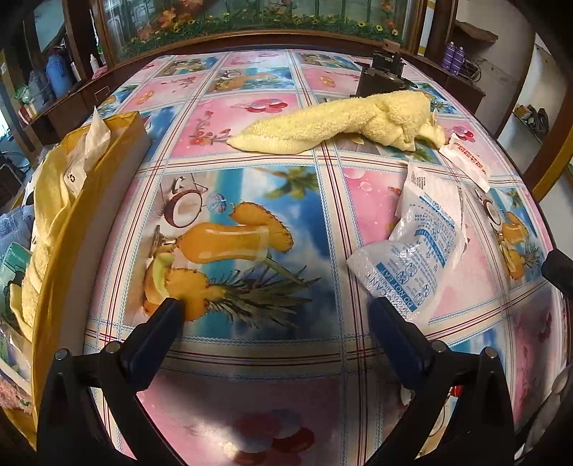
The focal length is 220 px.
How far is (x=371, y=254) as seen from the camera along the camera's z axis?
0.379ft

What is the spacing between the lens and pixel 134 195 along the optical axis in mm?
156

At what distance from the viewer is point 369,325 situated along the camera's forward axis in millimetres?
106

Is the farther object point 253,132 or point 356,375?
point 253,132

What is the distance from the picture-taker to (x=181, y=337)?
10.3cm

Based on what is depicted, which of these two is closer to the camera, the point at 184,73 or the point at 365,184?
the point at 365,184

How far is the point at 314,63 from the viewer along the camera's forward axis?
33.4 centimetres

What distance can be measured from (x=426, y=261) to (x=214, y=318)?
12.5cm

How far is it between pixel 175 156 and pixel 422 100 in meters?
0.25

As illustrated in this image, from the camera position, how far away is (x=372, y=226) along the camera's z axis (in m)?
0.14

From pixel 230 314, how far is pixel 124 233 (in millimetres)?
102

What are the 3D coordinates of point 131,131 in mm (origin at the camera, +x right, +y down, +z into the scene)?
(-128, -92, 151)

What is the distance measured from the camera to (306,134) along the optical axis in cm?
16.0

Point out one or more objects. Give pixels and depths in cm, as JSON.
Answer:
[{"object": "fruit-print oilcloth", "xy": [250, 201], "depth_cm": 15.0}]

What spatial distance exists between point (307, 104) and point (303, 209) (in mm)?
160

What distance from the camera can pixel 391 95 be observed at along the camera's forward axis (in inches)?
5.86

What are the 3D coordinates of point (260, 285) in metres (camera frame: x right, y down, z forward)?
(-0.008, 0.028, 0.119)

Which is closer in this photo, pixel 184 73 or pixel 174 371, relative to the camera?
pixel 174 371
